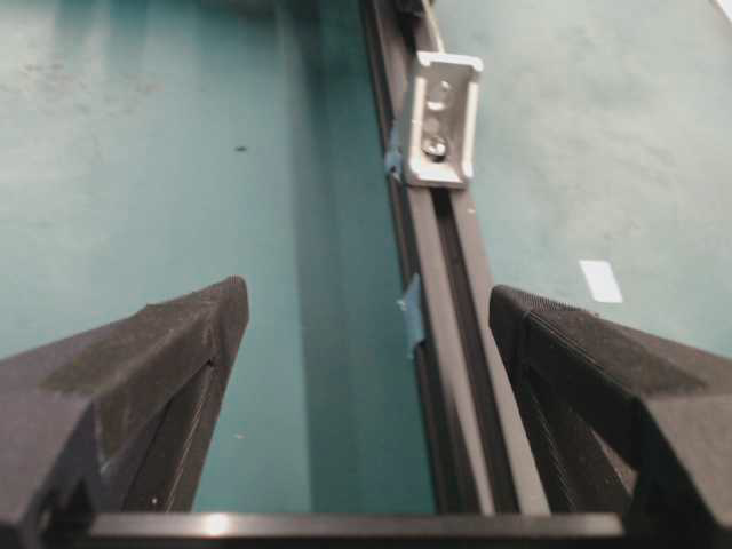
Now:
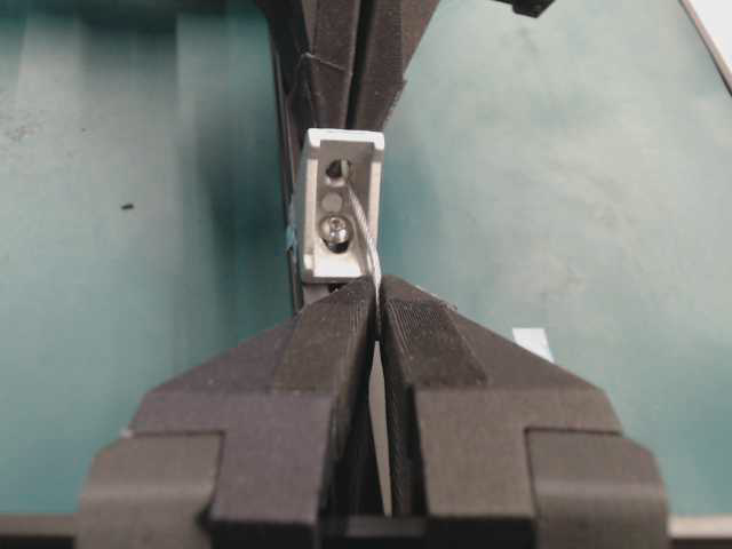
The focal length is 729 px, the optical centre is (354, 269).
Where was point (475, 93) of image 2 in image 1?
[537, 76]
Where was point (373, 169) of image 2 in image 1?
[470, 89]
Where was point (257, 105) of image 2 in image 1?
[348, 77]
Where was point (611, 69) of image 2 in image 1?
[658, 62]
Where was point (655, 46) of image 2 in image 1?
[698, 46]
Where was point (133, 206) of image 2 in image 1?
[245, 148]
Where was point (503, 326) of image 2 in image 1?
[573, 259]
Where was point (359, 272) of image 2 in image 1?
[457, 179]
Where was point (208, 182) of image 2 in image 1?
[309, 133]
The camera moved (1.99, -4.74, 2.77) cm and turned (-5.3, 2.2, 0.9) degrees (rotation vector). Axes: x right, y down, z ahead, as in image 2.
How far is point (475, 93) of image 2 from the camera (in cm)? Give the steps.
Same point in image 1: (537, 76)
Lens distortion: small
Without the rotation = (537, 76) rotated by (5.3, -2.2, -0.9) degrees = (509, 1)
Shift in y = 1 - 93 = -92 px
Pixels from centre = 1 - 269 = -268 px
Depth = (focal length * move down - pixels from centre * move ahead) / shift = (729 * (-4.74) - (-268) * 2.77) / (-92) = (-3455.46 - (-742.36)) / (-92) = -2713.1 / (-92) = 29.5 cm
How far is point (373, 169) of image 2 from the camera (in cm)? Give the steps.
Same point in image 1: (470, 89)
Lens distortion: small
Without the rotation = (470, 89) rotated by (5.3, -2.2, -0.9) degrees = (441, 15)
Shift in y = 15 - 169 = -154 px
Pixels from centre = 15 - 269 = -254 px
Depth = (focal length * move down - pixels from centre * move ahead) / shift = (729 * (-4.74) - (-254) * 2.77) / (-154) = (-3455.46 - (-703.58)) / (-154) = -2751.88 / (-154) = 17.9 cm
